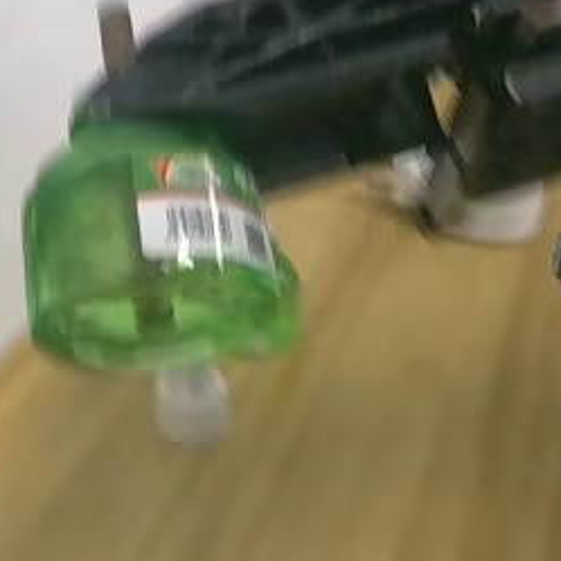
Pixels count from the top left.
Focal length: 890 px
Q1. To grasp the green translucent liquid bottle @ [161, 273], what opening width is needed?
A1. roughly 39mm

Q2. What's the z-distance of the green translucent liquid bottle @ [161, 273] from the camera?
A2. roughly 124mm

